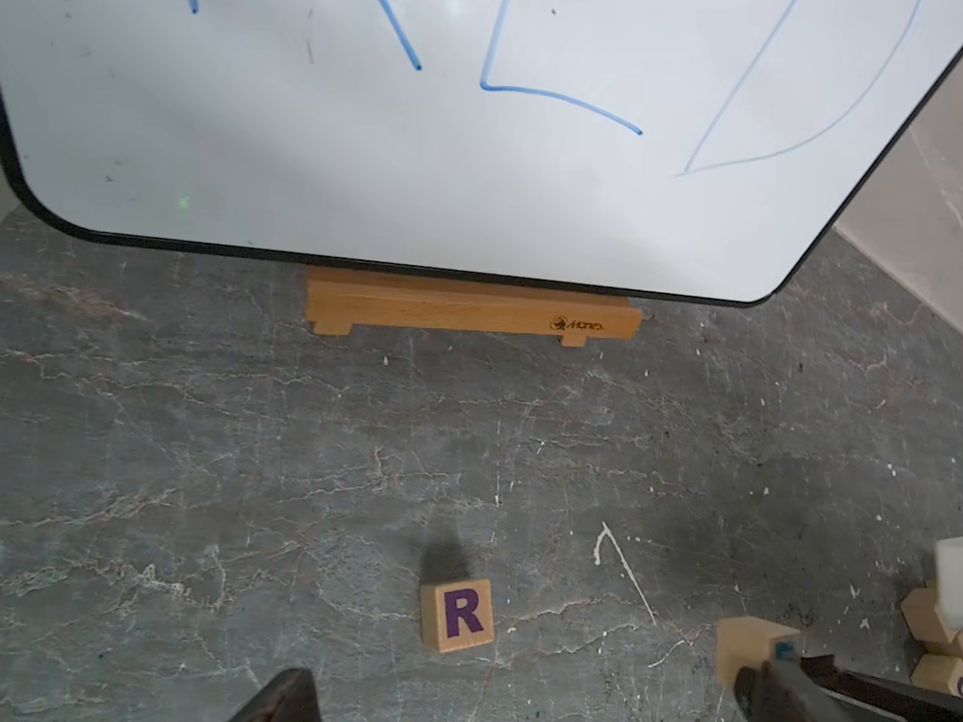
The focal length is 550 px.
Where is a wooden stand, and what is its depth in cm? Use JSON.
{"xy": [348, 298], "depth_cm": 25.6}
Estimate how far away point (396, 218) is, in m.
0.260
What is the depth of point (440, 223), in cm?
26.9
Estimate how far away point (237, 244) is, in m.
0.245
